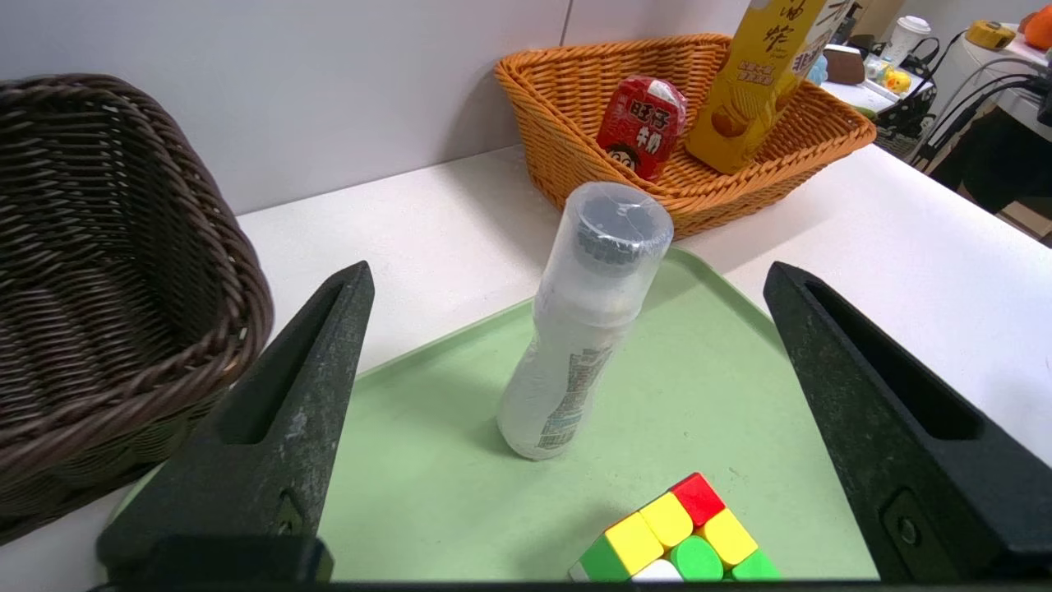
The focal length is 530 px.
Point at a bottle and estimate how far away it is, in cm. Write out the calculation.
Position in the image: (576, 344)
Opposite edges: (534, 307), (625, 337)
Size in the image = sqrt((625 - 534)**2 + (337 - 307)**2) = 96 px
Real size ~ 3.7 cm
Depth = focal length * real size / size in the image = 530 * 3.7 / 96 = 20.4 cm
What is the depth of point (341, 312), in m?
0.101
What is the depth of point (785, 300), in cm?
11.4
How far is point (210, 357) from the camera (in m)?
0.179
